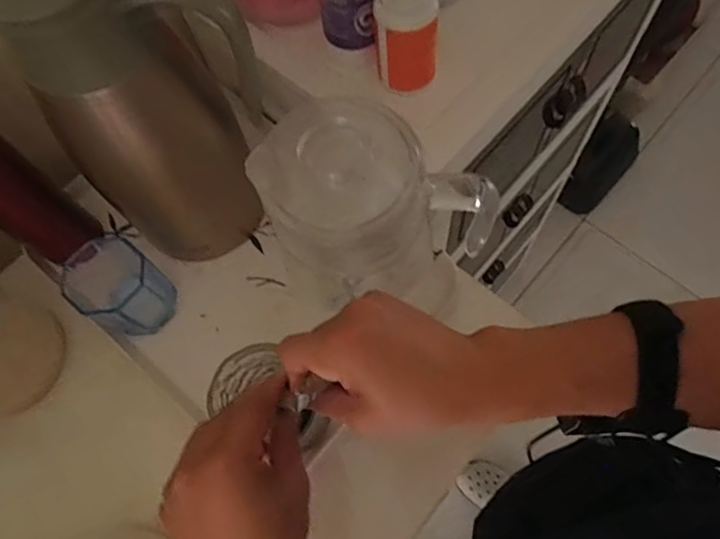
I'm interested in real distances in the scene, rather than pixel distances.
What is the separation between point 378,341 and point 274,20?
35.0cm

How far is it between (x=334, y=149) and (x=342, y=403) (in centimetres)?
15.1

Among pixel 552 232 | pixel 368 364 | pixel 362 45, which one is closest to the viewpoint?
pixel 368 364

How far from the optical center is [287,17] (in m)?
0.50

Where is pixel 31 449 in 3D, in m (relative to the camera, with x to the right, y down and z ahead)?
(-0.304, 0.169, 0.504)

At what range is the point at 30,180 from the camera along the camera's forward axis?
0.47 meters

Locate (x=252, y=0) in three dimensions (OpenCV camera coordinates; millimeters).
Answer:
(-92, -234, 488)

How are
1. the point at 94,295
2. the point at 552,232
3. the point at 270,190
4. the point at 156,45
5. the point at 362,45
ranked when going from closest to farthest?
the point at 270,190, the point at 156,45, the point at 362,45, the point at 94,295, the point at 552,232

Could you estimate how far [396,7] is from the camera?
0.40m

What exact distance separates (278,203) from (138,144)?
0.509ft

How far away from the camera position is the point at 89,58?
344 mm

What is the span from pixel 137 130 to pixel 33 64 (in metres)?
0.08

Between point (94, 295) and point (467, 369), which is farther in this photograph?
point (94, 295)

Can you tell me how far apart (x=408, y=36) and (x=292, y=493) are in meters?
0.34

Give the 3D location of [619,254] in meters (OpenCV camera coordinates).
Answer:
(0.788, -0.042, 1.603)

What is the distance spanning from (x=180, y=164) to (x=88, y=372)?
0.23 metres

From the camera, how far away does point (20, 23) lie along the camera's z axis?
1.004ft

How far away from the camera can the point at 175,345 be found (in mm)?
512

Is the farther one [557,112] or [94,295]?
[557,112]

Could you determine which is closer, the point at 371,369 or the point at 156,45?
the point at 371,369

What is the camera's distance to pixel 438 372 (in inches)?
11.61

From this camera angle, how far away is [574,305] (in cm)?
169.5

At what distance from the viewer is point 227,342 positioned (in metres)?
0.51
